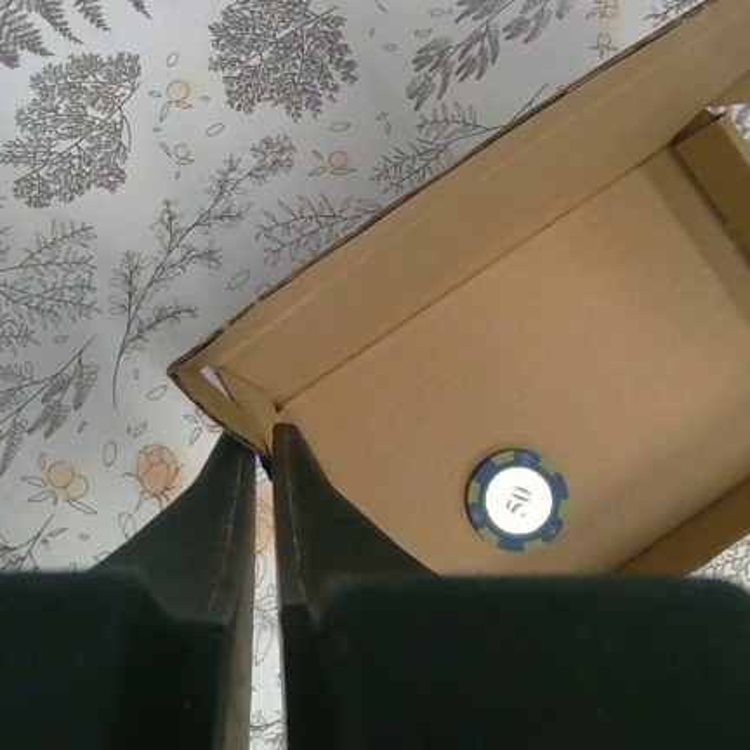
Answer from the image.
[request] Determine the distance from the floral cloth at (35, 125) to the paper box at (587, 308).
(1) 3.5 centimeters
(2) 23.6 centimeters
(3) 6.7 centimeters
(4) 12.5 centimeters
[reply] 2
[request] Could a parallel gripper set to 9 centimeters close around the blue poker chip?
(1) No
(2) Yes
[reply] 2
